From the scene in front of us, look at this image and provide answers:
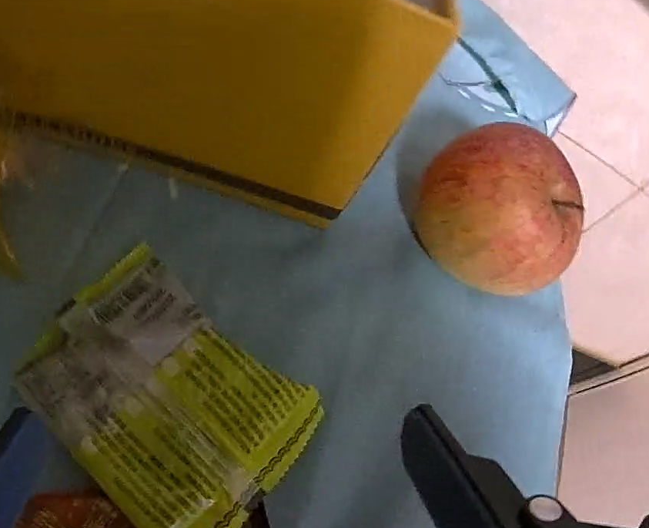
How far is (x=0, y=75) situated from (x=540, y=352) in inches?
10.97

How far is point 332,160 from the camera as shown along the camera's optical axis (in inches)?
6.53

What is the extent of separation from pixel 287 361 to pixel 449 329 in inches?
3.07

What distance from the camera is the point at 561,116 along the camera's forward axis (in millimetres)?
322

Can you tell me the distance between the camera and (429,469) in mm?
94

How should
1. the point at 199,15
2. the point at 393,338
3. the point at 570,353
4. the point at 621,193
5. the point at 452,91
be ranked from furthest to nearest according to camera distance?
1. the point at 621,193
2. the point at 452,91
3. the point at 570,353
4. the point at 393,338
5. the point at 199,15

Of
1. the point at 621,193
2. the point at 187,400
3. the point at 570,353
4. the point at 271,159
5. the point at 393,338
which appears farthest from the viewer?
the point at 621,193

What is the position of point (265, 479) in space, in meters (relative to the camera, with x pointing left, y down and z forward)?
(0.017, 0.072, 0.147)

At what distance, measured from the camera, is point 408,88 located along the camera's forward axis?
130 mm

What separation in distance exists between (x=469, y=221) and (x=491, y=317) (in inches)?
2.37

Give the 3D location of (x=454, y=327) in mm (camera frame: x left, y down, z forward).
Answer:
(-61, 28, 211)

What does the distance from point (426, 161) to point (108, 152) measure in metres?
0.16

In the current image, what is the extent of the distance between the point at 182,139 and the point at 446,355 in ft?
0.47

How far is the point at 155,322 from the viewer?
155 millimetres

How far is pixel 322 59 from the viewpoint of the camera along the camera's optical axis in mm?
127

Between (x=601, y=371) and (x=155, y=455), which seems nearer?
(x=155, y=455)

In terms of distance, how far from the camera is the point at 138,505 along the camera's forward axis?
0.409 feet

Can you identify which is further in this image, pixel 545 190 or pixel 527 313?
pixel 527 313

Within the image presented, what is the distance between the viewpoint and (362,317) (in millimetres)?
198

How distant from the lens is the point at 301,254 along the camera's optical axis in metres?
0.20

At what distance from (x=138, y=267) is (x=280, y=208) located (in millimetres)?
65

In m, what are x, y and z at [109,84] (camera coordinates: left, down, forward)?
(0.074, -0.066, 0.149)

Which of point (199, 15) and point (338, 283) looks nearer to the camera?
point (199, 15)
